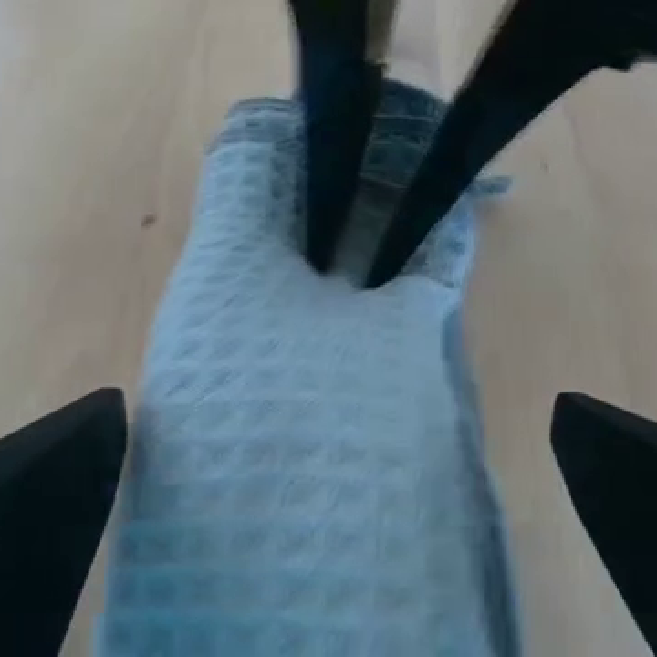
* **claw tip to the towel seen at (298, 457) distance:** 10 mm
